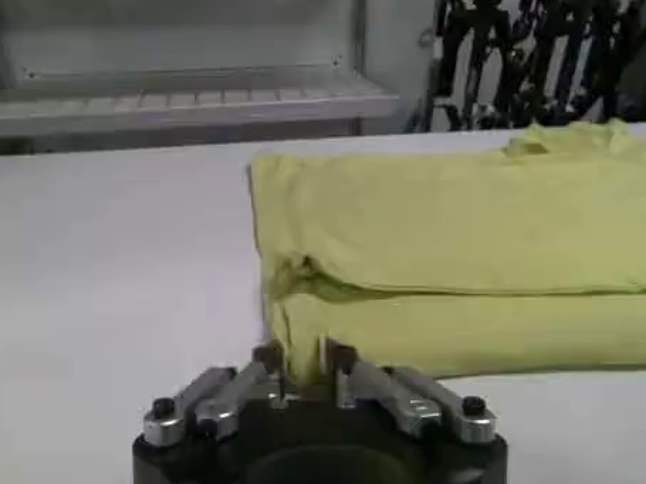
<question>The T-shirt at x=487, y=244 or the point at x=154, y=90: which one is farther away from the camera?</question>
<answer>the point at x=154, y=90</answer>
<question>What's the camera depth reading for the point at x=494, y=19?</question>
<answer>1062 mm</answer>
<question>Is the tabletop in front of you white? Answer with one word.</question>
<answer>Yes</answer>
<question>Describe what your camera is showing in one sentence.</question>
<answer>A folded yellow-green piece of fabric, possibly a shirt, lies on a white table in front of my gripper, with a pale shelf and some dark objects in the background.</answer>
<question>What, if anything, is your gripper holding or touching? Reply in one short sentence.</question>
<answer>My gripper's fingertips are at the near left corner of the yellow-green cloth and seem to be touching it.</answer>
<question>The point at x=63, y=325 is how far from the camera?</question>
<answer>242 mm</answer>
